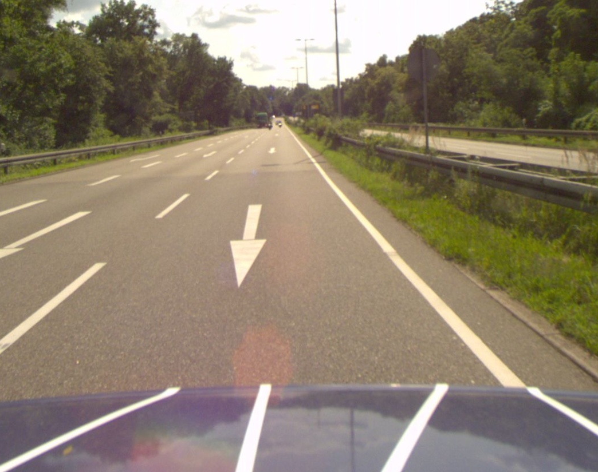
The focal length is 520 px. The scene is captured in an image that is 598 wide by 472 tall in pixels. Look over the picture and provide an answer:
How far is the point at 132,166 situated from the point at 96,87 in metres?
13.8

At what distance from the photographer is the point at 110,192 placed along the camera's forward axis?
13696 mm

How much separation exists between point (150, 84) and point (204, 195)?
33843 mm

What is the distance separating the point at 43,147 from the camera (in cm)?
2569

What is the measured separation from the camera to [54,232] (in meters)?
8.60

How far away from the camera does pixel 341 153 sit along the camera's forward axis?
22.0m

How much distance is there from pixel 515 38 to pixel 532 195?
57.9 meters

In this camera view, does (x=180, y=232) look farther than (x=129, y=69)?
No

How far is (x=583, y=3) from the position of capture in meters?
45.3

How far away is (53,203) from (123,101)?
31524 mm

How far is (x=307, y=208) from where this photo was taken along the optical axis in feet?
32.7

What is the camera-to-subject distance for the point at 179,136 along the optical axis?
153 ft

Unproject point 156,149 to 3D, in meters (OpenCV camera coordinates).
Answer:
(-10.32, -6.24, 36.45)

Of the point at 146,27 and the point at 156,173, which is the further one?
the point at 146,27

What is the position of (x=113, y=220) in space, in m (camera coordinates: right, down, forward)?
(-3.44, -0.30, 9.58)

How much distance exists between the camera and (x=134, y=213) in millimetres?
10320

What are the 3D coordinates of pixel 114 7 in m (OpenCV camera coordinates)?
(-18.89, -23.08, 48.64)

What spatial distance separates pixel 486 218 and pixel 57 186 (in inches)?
517

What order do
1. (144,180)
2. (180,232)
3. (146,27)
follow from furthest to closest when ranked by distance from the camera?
(146,27) → (144,180) → (180,232)

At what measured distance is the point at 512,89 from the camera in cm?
3423

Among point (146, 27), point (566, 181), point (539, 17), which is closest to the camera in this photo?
point (566, 181)

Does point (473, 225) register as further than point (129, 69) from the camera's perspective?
No

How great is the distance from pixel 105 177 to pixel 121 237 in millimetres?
10781
